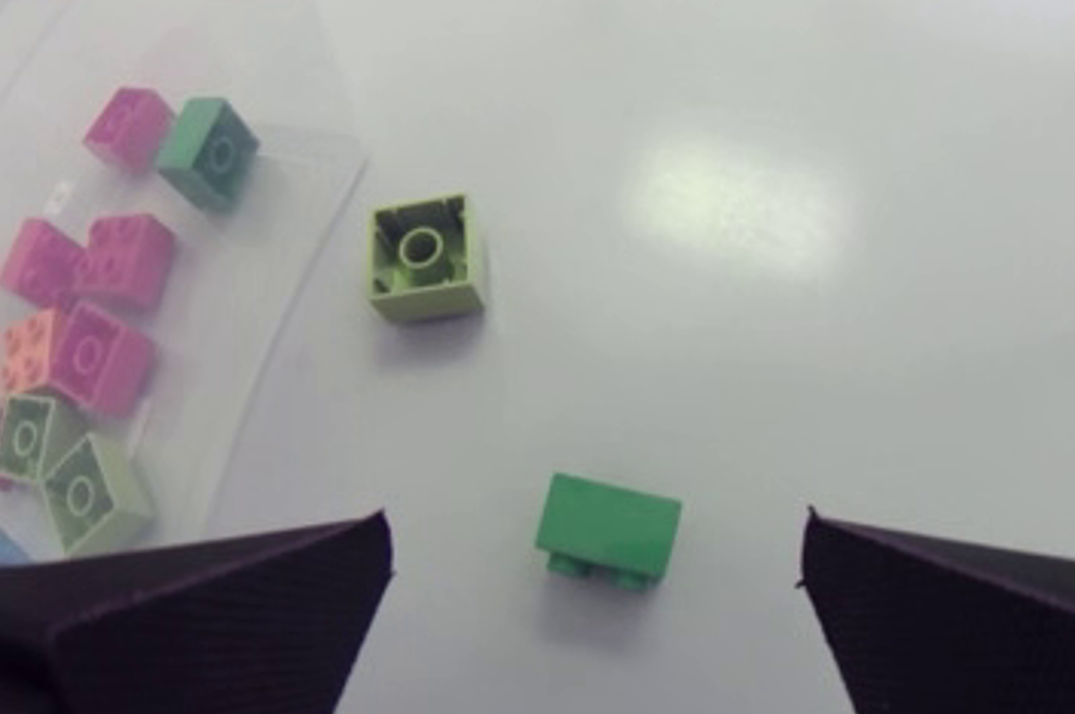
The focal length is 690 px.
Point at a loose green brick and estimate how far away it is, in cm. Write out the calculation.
Location: (609, 526)
Edges: (542, 519), (670, 549)
Apparent span = √((670 − 542)² + (549 − 519)²) = 131 px
Actual span ≈ 3.1 cm
Distance from the camera = focal length × actual span ÷ apparent span = 690 × 3.1 ÷ 131 = 16.3 cm
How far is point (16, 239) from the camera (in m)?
0.10
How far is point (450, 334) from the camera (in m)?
0.21
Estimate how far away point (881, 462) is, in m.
0.19
